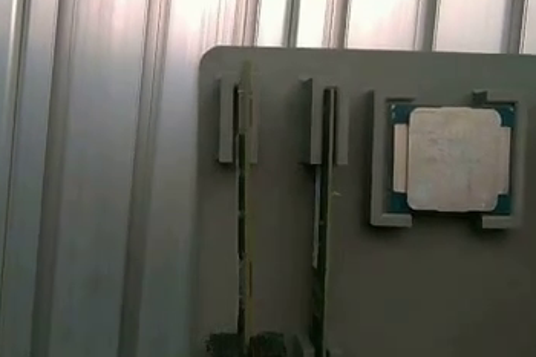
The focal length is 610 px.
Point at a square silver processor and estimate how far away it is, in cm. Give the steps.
Location: (455, 160)
Edge pixels: (394, 160), (509, 160)
Apparent span = 509 - 394 = 115 px
Actual span ≈ 4.8 cm
Depth = focal length * actual span / apparent span = 610 * 4.8 / 115 = 25.5 cm
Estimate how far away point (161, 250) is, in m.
0.27
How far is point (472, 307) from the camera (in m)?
0.26
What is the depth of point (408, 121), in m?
0.25
